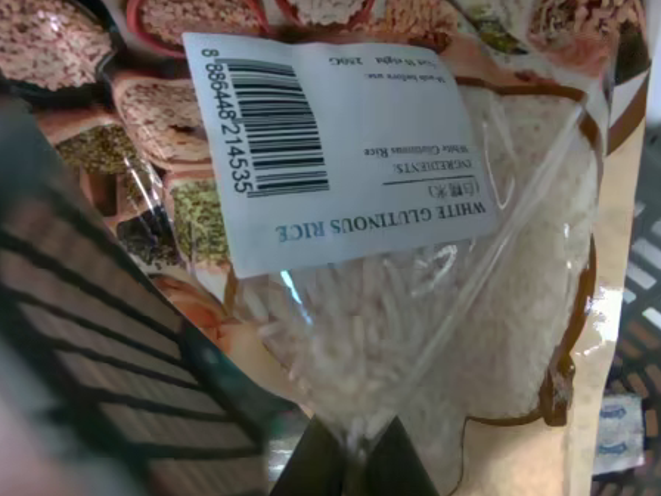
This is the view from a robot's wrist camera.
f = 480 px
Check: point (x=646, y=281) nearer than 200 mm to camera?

No

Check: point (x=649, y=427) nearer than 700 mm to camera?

Yes

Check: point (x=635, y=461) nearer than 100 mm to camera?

No

